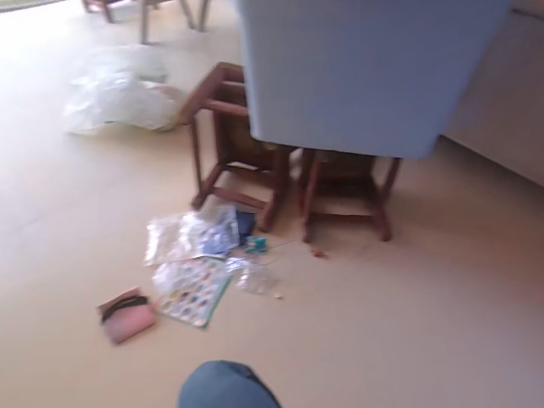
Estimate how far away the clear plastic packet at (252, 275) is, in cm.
100.8
